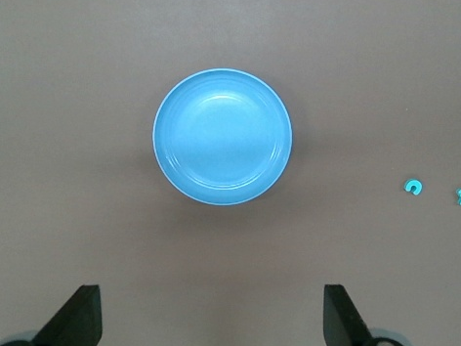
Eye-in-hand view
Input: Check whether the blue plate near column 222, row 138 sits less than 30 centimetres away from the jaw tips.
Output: no
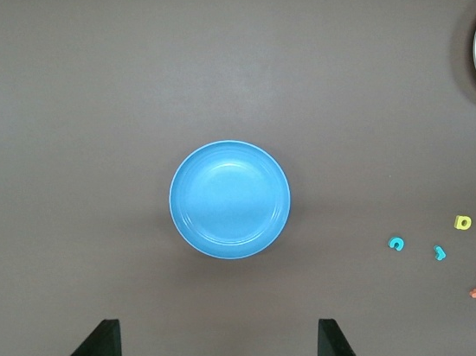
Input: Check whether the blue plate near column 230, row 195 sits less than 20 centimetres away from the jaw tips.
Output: no
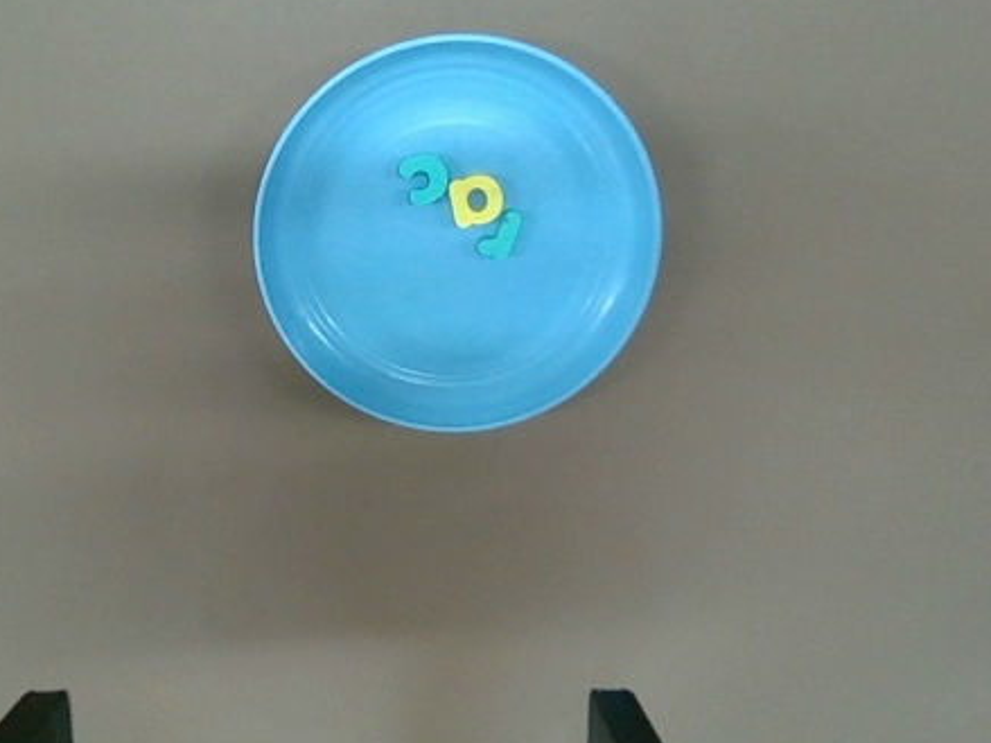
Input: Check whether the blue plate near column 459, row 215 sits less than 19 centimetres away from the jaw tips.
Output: no
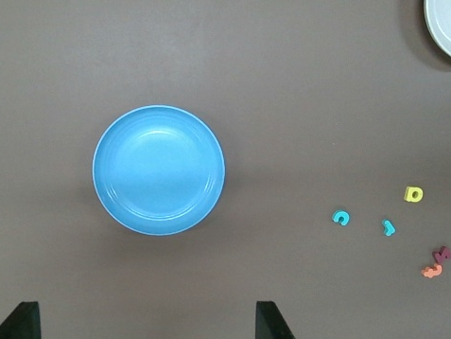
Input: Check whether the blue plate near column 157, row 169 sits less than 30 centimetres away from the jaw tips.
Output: no
